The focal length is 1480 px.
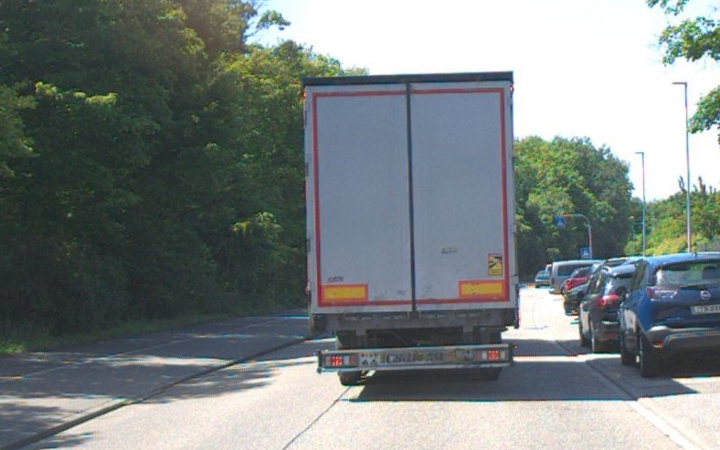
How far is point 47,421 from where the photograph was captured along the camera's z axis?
1721 centimetres

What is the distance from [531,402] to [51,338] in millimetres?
20466

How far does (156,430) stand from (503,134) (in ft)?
16.7

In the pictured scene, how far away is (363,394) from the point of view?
59.1ft

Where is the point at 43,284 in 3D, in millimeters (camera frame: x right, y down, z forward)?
(-7592, 1378, 36288)

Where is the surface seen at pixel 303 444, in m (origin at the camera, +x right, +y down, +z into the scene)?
(-0.50, 1.89, 13.33)

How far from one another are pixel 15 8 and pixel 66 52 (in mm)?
1422

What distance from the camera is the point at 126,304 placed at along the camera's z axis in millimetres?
40996

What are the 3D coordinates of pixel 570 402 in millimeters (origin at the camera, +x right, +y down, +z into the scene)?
(2378, 1920, 16526)

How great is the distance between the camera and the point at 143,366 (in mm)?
26611

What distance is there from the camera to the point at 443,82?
1755 centimetres

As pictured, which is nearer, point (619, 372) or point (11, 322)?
point (619, 372)

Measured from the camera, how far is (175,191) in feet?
143

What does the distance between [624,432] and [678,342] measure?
6.13m

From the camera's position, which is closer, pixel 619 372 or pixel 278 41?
pixel 619 372

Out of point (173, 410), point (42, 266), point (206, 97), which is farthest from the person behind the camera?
point (206, 97)

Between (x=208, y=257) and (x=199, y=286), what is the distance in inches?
219

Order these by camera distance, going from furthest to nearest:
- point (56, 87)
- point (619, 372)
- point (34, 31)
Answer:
point (34, 31)
point (56, 87)
point (619, 372)

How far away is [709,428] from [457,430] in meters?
2.37

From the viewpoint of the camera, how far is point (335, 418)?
15501 millimetres

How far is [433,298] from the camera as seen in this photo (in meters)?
17.5

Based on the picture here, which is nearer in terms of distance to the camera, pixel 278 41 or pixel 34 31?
pixel 34 31

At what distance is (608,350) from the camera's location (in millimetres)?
25744
